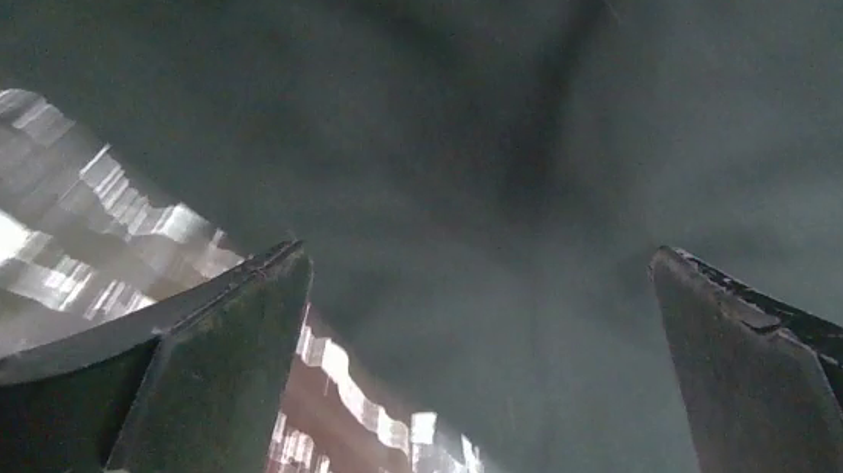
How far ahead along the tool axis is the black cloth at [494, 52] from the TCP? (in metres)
Approx. 0.049 m.
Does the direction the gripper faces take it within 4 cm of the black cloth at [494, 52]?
Yes.
